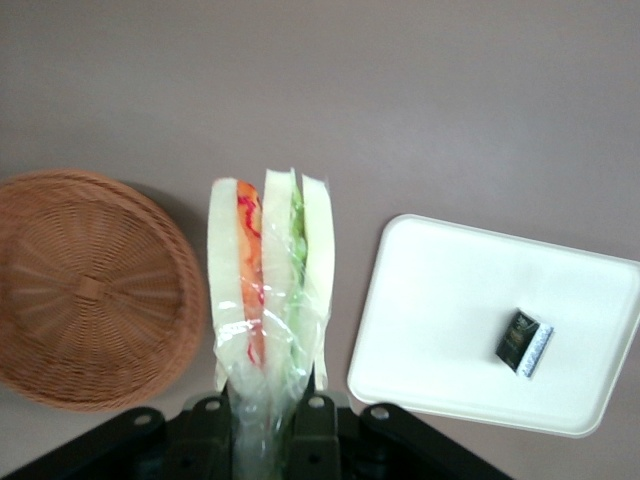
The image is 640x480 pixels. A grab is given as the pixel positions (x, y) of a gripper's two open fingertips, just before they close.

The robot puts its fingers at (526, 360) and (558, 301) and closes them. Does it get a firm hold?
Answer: No

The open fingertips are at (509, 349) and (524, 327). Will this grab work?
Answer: No

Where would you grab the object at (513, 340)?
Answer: [[500, 367], [533, 308]]

